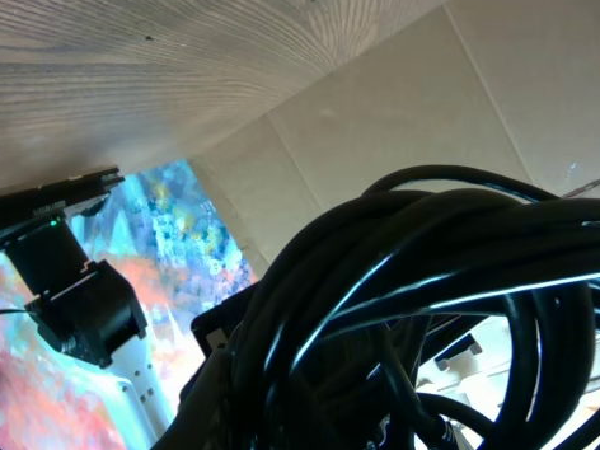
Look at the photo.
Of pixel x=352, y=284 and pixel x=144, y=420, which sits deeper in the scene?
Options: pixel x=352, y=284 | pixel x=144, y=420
pixel x=144, y=420
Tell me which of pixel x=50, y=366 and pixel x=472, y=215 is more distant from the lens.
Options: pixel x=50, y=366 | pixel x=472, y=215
pixel x=50, y=366
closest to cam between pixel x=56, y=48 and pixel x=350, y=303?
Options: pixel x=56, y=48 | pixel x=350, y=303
pixel x=350, y=303
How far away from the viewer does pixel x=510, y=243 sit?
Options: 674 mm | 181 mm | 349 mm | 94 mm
94 mm
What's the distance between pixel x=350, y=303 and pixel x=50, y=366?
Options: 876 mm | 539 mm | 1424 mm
1424 mm
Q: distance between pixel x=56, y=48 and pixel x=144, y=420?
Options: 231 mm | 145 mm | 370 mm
370 mm
